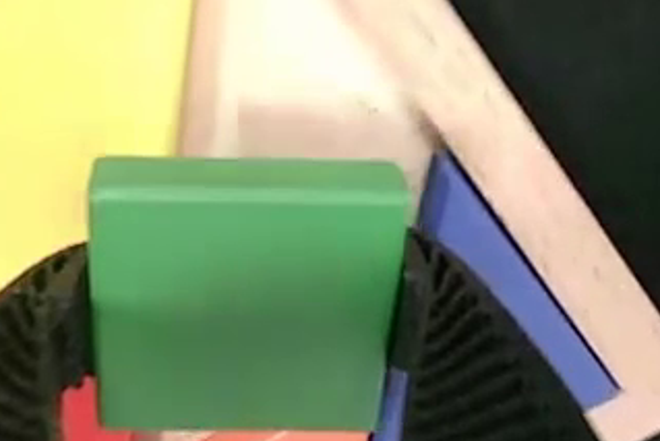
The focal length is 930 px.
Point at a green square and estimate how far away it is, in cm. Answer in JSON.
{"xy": [245, 276], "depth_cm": 11.8}
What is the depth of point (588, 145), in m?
0.135
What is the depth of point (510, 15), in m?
0.128
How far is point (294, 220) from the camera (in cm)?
11.4
